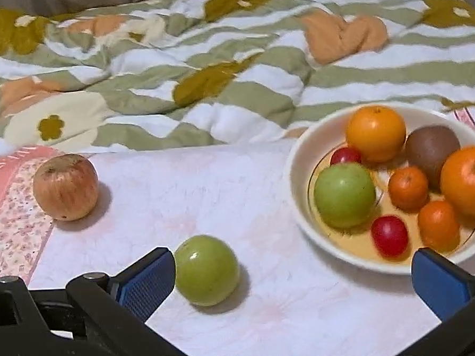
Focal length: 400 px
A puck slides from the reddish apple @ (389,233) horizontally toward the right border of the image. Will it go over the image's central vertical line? no
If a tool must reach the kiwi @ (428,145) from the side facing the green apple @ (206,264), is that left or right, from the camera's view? left
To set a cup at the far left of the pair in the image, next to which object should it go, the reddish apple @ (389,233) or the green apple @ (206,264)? the green apple
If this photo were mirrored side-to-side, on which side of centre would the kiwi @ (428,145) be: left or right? left
